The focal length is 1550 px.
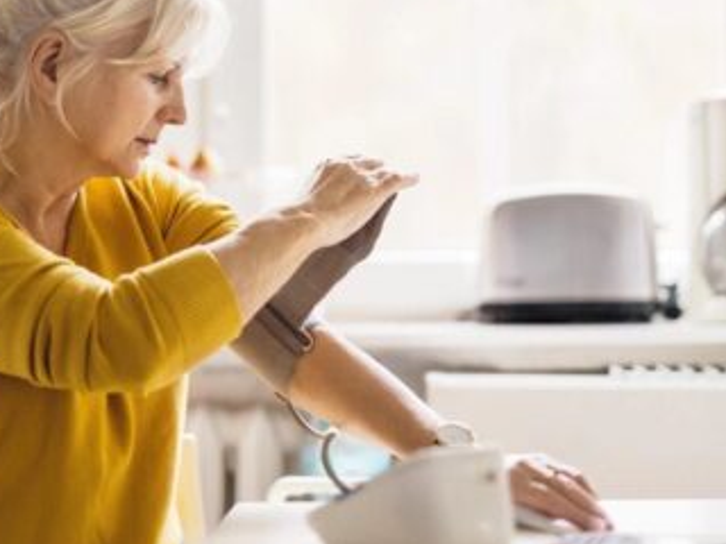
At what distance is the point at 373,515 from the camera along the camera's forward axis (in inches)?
42.1

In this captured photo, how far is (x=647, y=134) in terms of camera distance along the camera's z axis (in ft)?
8.56

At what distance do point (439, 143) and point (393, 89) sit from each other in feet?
0.39

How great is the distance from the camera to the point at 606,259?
231cm

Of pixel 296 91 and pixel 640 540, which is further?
pixel 296 91

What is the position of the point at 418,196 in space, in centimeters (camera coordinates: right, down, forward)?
(9, -13, 261)

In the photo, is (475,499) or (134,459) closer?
(475,499)

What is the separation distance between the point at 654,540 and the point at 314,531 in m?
0.25

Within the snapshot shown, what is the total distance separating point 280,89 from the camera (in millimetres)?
2596

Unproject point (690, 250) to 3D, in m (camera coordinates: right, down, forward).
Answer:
(0.50, -0.03, 2.38)

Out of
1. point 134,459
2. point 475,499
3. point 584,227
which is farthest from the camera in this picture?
point 584,227

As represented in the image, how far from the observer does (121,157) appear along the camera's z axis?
4.68 feet

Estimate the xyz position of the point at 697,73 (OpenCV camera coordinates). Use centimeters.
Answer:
(56, -33, 259)

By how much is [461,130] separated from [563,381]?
61 cm

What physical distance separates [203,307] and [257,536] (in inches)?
7.3

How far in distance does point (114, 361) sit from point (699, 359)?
4.21 feet

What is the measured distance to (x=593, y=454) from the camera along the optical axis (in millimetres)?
2105

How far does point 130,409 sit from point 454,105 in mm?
1329

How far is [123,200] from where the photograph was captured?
1.54 m

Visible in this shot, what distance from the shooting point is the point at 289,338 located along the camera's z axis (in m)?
1.51

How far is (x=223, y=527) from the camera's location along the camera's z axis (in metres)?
1.27

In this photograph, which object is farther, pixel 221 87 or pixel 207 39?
pixel 221 87

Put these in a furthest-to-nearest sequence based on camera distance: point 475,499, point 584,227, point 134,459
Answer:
1. point 584,227
2. point 134,459
3. point 475,499
